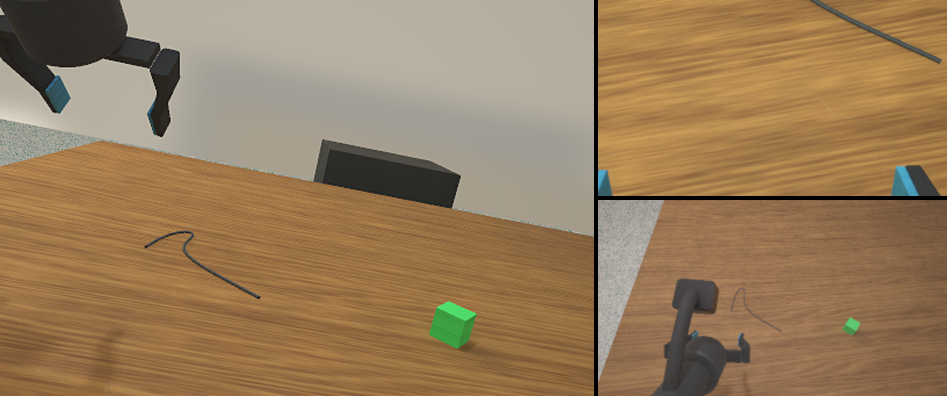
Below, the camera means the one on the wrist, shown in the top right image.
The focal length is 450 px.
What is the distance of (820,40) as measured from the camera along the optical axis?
295 millimetres

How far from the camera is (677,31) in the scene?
0.293 m

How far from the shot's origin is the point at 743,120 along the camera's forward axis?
27.9cm

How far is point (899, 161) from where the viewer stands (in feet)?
0.908

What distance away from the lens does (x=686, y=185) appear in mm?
267

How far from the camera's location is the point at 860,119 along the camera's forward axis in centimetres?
28.2

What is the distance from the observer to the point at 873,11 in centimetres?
30.2

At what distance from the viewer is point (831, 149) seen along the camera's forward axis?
0.908 ft

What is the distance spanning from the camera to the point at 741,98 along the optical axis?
28.3 cm
